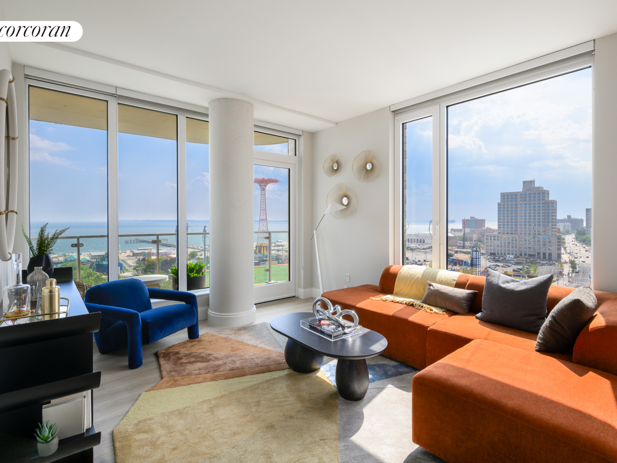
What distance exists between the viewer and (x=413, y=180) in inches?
163

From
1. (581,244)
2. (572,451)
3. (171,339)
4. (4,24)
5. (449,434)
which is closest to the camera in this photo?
(572,451)

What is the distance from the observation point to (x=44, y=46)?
2708 millimetres

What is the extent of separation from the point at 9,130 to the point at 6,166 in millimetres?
248

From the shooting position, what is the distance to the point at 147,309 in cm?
340

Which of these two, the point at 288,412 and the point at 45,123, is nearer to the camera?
the point at 288,412

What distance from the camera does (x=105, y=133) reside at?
3.60 meters

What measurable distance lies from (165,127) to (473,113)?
361 cm

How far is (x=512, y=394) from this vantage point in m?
1.58

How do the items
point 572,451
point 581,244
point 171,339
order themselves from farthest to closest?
point 171,339, point 581,244, point 572,451

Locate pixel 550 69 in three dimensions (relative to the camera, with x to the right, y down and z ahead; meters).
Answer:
(2.24, -1.50, 2.98)

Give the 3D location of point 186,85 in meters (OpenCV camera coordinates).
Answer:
(-1.30, -1.56, 3.50)

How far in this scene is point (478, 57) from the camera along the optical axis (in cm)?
296

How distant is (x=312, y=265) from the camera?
5.41m

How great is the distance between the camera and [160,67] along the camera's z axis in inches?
125

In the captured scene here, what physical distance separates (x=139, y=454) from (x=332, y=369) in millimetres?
1494

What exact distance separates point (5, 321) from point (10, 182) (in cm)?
97

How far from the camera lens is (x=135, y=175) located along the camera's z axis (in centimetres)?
380

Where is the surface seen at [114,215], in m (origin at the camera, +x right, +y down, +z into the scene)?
(-2.13, -0.18, 3.61)

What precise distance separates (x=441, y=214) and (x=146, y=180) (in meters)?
3.52

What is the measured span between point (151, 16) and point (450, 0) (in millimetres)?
2117

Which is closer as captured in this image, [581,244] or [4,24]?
[4,24]
